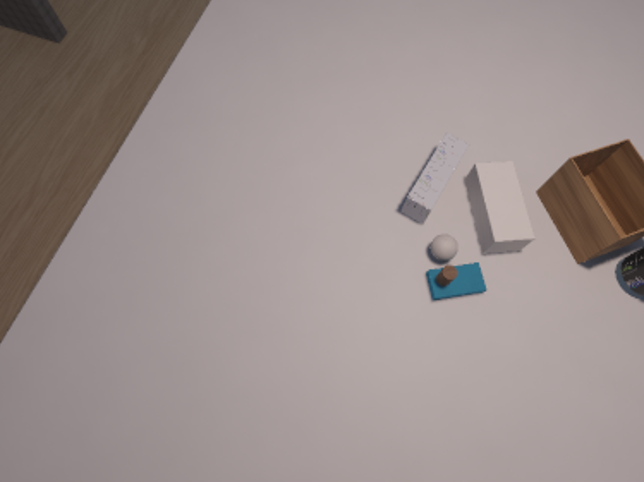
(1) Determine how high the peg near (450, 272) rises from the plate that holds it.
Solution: Approx. 3.4 centimetres
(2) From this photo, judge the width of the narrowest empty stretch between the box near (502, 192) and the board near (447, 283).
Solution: Approx. 2.2 centimetres
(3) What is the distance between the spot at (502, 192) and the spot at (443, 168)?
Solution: Approx. 9.3 centimetres
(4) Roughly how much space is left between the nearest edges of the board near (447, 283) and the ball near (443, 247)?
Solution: Approx. 0.9 centimetres
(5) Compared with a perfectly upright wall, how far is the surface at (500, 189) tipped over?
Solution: Approx. 90 degrees
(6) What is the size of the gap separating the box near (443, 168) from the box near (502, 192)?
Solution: Approx. 2.2 centimetres
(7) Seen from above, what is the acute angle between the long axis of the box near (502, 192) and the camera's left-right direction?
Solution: Approx. 85 degrees
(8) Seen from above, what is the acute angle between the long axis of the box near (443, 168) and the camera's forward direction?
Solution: Approx. 28 degrees
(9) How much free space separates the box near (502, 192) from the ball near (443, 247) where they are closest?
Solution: Approx. 4.4 centimetres
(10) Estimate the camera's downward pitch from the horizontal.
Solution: Approx. 70 degrees
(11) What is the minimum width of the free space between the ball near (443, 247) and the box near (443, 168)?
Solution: Approx. 3.0 centimetres
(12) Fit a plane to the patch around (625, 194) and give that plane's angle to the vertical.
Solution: Approx. 0 degrees
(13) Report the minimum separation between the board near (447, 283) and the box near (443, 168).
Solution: Approx. 7.5 centimetres
